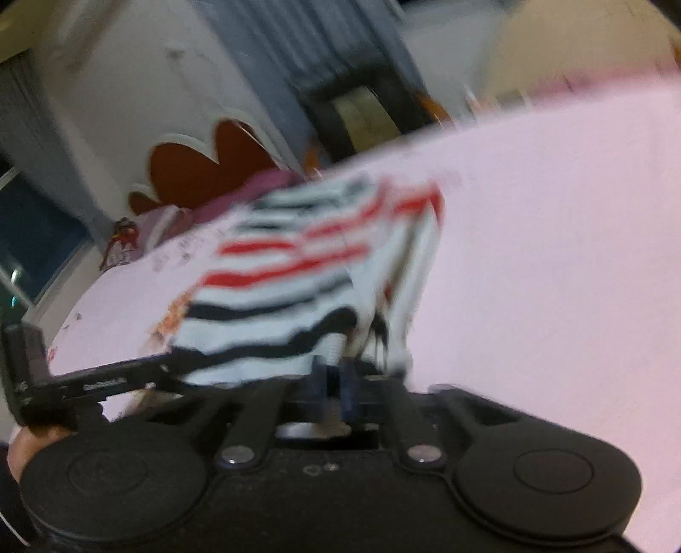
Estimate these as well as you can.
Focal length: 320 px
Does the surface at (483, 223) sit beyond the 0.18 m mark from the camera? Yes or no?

yes

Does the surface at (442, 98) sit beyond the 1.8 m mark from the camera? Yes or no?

no

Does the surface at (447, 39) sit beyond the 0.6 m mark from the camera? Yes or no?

yes

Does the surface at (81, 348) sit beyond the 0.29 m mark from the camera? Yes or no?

yes

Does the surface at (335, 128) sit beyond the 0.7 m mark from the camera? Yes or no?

yes

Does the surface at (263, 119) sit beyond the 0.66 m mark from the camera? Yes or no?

yes

